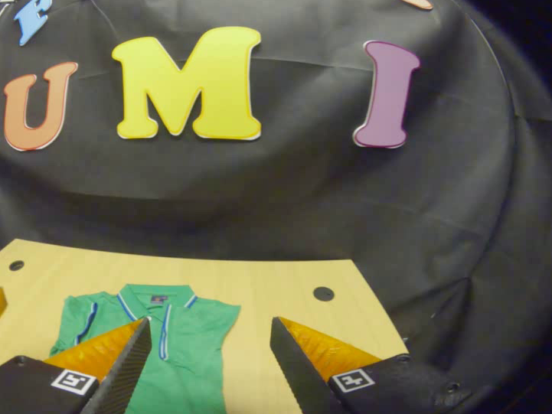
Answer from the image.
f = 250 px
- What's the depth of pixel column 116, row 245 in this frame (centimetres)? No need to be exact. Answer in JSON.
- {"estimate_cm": 62}
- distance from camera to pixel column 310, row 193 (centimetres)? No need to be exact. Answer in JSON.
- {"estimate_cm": 60}
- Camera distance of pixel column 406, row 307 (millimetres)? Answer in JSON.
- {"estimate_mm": 636}
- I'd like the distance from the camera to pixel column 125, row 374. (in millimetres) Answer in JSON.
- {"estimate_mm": 72}
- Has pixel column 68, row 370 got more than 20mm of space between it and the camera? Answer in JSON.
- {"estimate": true}
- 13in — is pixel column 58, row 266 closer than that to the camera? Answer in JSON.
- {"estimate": false}
